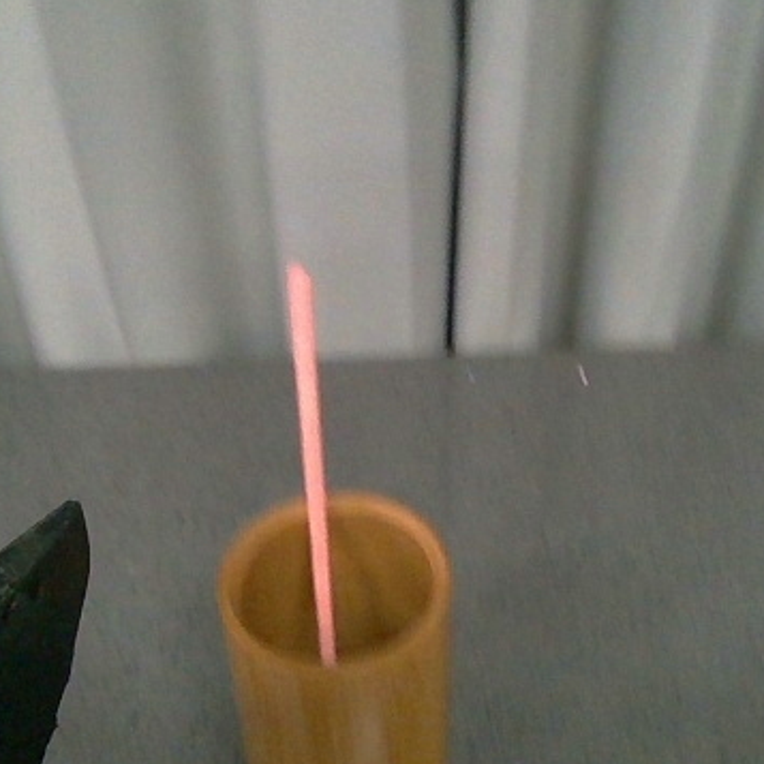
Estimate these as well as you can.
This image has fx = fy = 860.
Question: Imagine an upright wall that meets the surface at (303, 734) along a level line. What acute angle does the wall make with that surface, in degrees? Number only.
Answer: 0

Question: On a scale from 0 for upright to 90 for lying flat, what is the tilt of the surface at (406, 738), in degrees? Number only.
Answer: 1

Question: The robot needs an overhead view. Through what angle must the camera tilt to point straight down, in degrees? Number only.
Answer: 56

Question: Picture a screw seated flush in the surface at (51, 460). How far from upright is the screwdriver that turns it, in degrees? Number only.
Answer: 0

